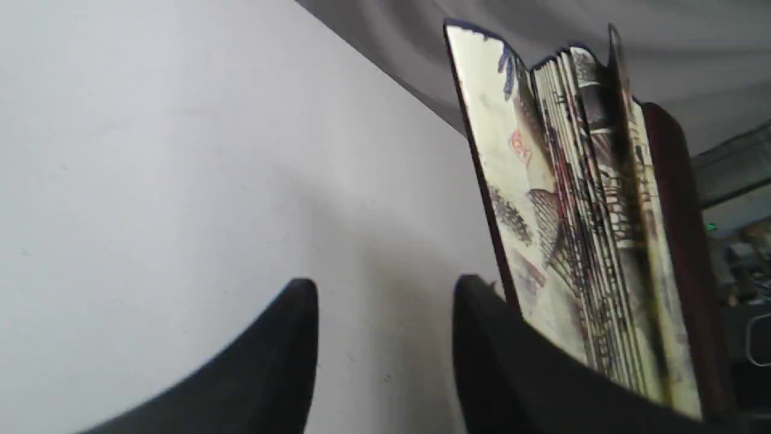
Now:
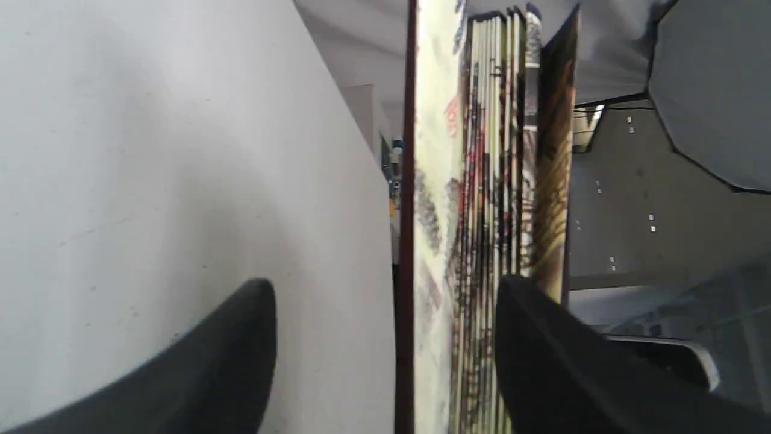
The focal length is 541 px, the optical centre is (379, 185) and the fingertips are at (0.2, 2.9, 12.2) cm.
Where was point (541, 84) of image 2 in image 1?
[605, 95]
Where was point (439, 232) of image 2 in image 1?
[528, 228]
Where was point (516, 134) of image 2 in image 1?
[586, 140]
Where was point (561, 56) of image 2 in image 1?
[615, 69]
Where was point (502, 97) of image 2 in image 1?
[568, 117]
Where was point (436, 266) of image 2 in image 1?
[531, 254]
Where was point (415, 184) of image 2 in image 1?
[491, 197]
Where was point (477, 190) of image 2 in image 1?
[568, 193]
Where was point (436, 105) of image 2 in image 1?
[497, 139]
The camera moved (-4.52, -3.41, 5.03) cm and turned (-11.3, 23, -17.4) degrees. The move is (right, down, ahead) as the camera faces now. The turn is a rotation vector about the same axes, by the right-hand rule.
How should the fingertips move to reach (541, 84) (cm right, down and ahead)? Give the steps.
Same point in image 1: (605, 95)
Lens distortion: small
Corrected for the turn = (605, 95) rotated by (11.3, -23, 17.4) degrees = (414, 32)
Shift in x = 414 − 541 = -127 px
Pixels from centre = 414 − 379 = 35 px
Depth = (focal length × move right − pixels from centre × move ahead) / shift = (541 × (-4.52) − 35 × 5.03) / (-127) = (-2445.32 − 176.05) / (-127) = -2621.37 / (-127) = 20.6 cm
Right of the camera = (x − centre x) × depth / focal length = (541 − 379) × 20.6 / 541 = 6.2 cm
Down from the camera = (y − centre y) × depth / focal length = (84 − 185) × 20.6 / 541 = -3.8 cm
From the fingertips = (right, down, depth) − fingertips = (6.2, -3.8, 20.6) − (0.2, 2.9, 12.2) = (6.0, -6.7, 8.4) cm
Would the fingertips close on that exact spot? no
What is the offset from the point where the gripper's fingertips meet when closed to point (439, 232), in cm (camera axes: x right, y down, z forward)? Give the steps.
Same point in image 1: (528, 228)
Lens distortion: small
Corrected for the turn = (528, 228) rotated by (11.3, -23, 17.4) degrees = (306, 130)
Shift in x = 306 − 439 = -133 px
Pixels from centre = 306 − 379 = -73 px
Depth = (focal length × move right − pixels from centre × move ahead) / shift = (541 × (-4.52) − (-73) × 5.03) / (-133) = (-2445.32 − (-367.19)) / (-133) = -2078.13 / (-133) = 15.6 cm
Right of the camera = (x − centre x) × depth / focal length = (439 − 379) × 15.6 / 541 = 1.7 cm
Down from the camera = (y − centre y) × depth / focal length = (232 − 185) × 15.6 / 541 = 1.4 cm
From the fingertips = (right, down, depth) − fingertips = (1.7, 1.4, 15.6) − (0.2, 2.9, 12.2) = (1.5, -1.5, 3.4) cm
Would the fingertips close on that exact spot? no
